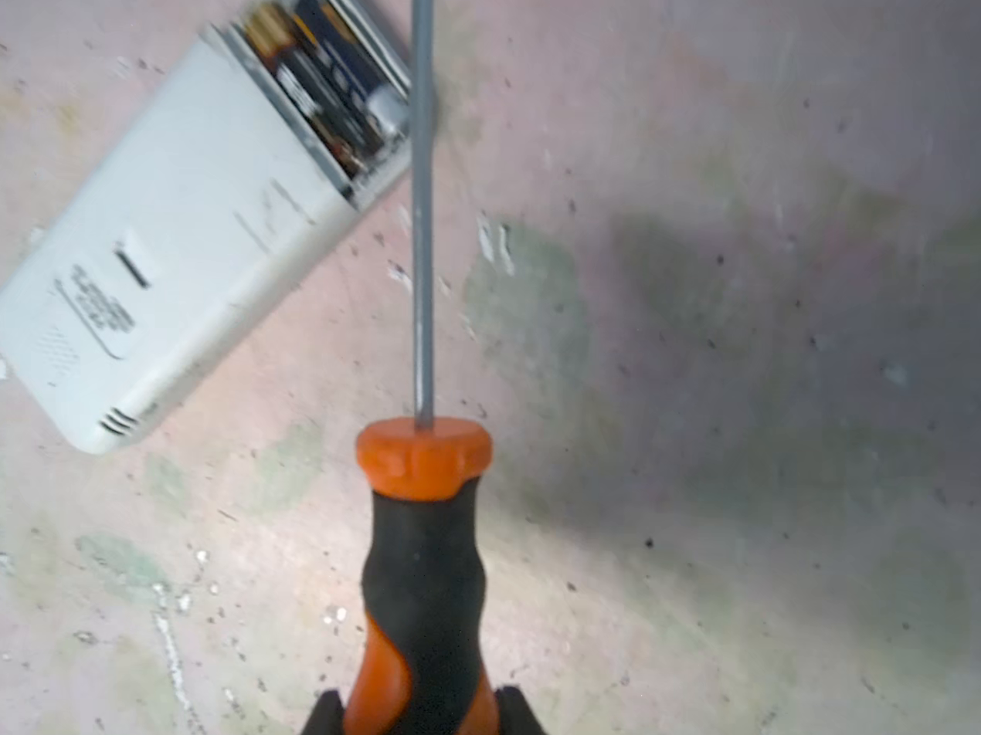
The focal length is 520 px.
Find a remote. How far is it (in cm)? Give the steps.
Pixel: (182, 253)
Edge pixels: (23, 385), (381, 27)
Size in the image = √((381 - 23)² + (385 - 27)²) = 506 px
Actual size ≈ 13.5 cm
Distance = focal length × actual size / size in the image = 520 × 13.5 / 506 = 13.9 cm
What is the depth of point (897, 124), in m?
0.119
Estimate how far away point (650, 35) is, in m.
0.125
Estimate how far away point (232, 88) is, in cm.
13.0
